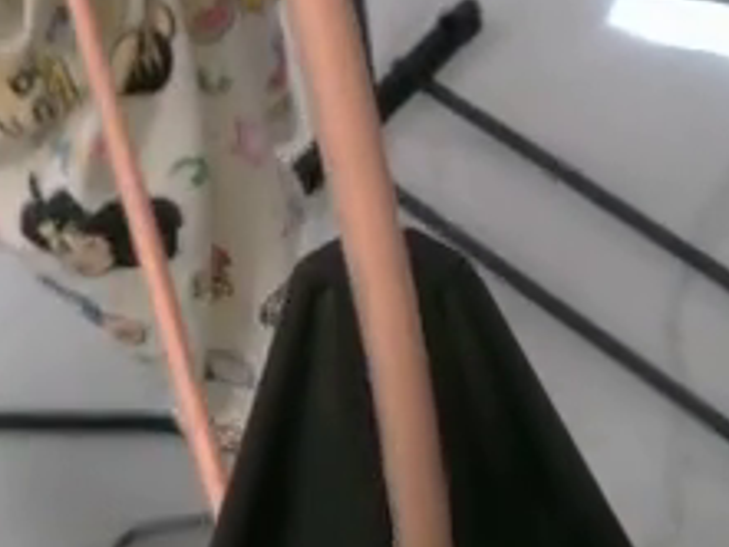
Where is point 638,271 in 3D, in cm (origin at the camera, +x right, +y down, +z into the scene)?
(29.8, -0.2, 119.5)

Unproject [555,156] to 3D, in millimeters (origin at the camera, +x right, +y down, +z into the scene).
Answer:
(220, -138, 1267)

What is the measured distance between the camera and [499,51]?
133.5 cm

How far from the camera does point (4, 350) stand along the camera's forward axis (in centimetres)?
119.4

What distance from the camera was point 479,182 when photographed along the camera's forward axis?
126.4 centimetres

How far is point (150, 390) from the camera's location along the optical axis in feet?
3.822

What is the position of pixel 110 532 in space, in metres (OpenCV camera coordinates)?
(-0.268, 0.272, 1.098)

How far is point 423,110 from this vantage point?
131.4 cm

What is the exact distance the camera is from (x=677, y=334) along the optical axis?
1.159 meters

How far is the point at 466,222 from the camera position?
124.2cm

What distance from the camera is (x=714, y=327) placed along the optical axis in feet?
3.798

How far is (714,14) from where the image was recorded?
1309 millimetres
